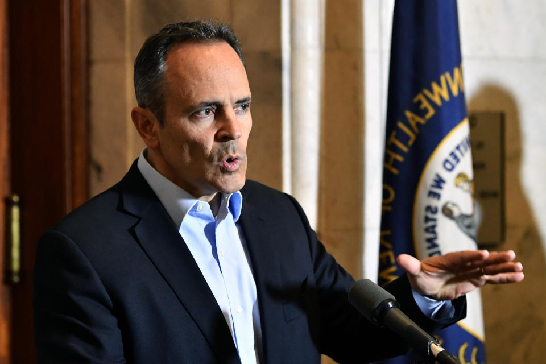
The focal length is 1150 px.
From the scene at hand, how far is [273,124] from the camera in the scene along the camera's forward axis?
5367 mm

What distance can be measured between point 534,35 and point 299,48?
54.8 inches

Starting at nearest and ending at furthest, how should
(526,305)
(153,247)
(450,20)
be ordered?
(153,247) < (450,20) < (526,305)

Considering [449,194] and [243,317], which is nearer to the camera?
[243,317]

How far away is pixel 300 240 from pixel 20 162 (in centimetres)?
199

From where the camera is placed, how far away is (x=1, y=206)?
497 centimetres

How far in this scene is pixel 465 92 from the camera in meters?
5.87

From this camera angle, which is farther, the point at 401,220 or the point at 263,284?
the point at 401,220

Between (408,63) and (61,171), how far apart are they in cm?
160

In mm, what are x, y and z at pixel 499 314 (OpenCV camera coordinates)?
(1176, 689, 5984)

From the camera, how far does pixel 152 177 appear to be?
10.2ft

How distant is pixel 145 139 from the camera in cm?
314

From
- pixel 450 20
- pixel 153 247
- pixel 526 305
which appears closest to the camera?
pixel 153 247

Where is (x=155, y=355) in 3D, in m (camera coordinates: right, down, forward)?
(-0.28, 0.41, 2.71)

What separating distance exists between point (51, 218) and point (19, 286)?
0.33 metres

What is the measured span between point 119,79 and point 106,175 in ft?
1.46

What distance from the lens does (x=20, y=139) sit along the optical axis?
199 inches

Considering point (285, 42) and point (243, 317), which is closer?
point (243, 317)

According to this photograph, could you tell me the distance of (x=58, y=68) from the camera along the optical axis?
5105mm

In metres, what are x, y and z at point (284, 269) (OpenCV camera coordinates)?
(0.03, 0.25, 3.25)

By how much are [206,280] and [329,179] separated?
274 cm

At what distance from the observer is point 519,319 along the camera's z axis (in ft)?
19.8

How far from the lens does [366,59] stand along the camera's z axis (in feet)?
18.3
